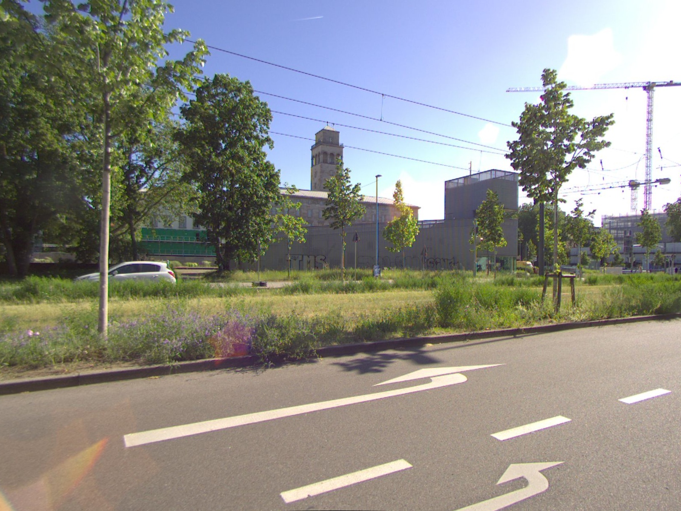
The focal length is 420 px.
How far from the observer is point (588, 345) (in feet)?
23.0

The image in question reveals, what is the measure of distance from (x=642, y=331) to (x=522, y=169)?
15.6 feet

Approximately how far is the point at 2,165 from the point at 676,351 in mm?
31254

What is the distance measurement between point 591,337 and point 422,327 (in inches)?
123

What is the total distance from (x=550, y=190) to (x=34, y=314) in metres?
12.3

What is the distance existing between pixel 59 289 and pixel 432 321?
10.9m

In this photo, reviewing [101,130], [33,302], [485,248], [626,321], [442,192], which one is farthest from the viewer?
[442,192]

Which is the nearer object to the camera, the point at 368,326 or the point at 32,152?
the point at 368,326

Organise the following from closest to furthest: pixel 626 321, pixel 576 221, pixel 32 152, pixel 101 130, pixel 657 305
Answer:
pixel 101 130 < pixel 626 321 < pixel 657 305 < pixel 32 152 < pixel 576 221

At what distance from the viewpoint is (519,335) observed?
7.70m

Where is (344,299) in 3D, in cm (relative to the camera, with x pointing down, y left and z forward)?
(123, -12, 1217)

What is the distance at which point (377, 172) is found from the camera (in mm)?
36561

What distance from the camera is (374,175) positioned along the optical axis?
3689cm

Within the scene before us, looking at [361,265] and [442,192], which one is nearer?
[361,265]

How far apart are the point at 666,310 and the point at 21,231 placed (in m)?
33.5

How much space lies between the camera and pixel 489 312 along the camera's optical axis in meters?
9.51

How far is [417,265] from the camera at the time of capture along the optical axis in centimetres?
4941

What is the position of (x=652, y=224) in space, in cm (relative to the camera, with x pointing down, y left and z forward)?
(-256, -2658, 3580)

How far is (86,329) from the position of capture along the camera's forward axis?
216 inches

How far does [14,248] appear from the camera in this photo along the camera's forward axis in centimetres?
2784

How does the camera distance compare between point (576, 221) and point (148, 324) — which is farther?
point (576, 221)

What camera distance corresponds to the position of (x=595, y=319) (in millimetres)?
9751

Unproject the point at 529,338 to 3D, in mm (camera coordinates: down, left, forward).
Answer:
(1418, -3371, 7483)
